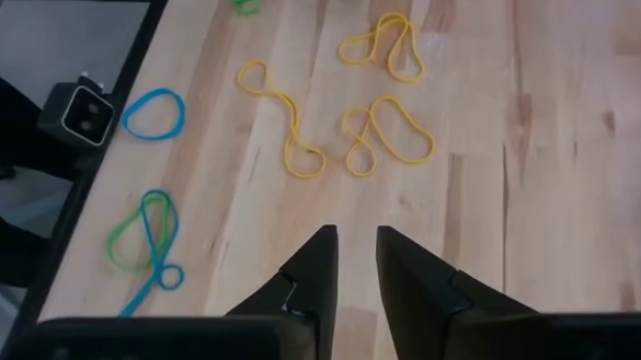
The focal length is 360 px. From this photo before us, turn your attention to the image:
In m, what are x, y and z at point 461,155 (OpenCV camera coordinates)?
(0.118, -0.020, 0.294)

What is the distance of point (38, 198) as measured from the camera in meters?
1.322

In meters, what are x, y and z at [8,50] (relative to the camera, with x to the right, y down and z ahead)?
(-1.401, -0.580, 1.633)

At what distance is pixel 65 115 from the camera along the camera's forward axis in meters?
0.303

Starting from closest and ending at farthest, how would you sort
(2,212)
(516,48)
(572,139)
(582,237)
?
1. (582,237)
2. (572,139)
3. (516,48)
4. (2,212)

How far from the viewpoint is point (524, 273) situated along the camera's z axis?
0.255 metres

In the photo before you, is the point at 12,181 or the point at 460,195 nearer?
the point at 460,195

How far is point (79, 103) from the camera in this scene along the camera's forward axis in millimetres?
314

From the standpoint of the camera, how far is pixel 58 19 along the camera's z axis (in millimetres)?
1668

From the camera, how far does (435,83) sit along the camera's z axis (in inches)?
12.71

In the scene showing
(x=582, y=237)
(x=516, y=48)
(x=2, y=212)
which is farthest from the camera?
(x=2, y=212)

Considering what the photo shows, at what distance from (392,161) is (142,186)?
0.737 feet

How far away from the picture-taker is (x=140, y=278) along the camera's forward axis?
29.6cm

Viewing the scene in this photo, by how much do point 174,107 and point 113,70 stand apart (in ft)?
4.602

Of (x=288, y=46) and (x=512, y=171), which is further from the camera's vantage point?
(x=288, y=46)

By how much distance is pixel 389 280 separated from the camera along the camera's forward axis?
9.0cm

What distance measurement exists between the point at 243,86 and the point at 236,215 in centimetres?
12.8

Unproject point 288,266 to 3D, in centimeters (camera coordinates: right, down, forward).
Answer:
(-0.7, 1.9, 7.8)

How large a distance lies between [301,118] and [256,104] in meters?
0.048

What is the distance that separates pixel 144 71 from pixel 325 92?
7.72 inches

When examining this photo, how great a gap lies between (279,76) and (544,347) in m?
0.342

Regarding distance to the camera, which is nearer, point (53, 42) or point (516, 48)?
point (516, 48)

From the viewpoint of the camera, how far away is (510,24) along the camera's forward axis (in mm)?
334
